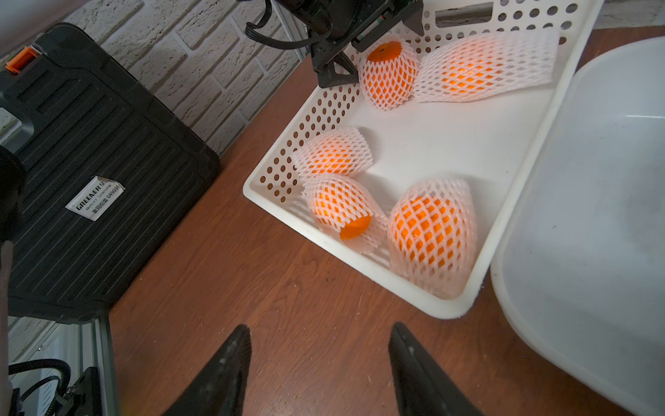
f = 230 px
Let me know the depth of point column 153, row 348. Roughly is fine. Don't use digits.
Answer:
thirteen inches
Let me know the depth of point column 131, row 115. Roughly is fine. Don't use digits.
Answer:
fourteen inches
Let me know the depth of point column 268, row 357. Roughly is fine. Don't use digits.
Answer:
ten inches
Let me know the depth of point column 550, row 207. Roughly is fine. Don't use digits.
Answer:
eight inches
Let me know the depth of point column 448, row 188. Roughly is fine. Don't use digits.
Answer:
eight inches
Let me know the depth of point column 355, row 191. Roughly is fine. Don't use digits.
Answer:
ten inches
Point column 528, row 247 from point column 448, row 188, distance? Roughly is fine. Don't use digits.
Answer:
three inches
